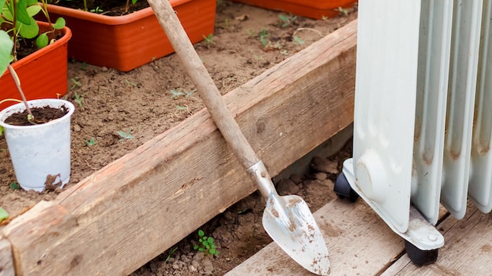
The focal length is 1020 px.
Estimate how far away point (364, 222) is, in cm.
139.8
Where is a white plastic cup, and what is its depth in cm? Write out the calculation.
Pixel: (39, 147)
Edge pixels: (34, 100), (43, 190)
Span in pixels = sqrt((43 - 34)^2 + (190 - 100)^2) = 90 px
Real span: about 10.4 cm
Depth = focal length * real span / span in pixels = 1020 * 10.4 / 90 = 117.9 cm
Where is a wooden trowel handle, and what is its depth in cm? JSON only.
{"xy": [178, 36], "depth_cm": 132.3}
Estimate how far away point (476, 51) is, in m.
1.234
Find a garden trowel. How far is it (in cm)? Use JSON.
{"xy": [279, 209], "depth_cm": 128.6}
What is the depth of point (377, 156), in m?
1.296
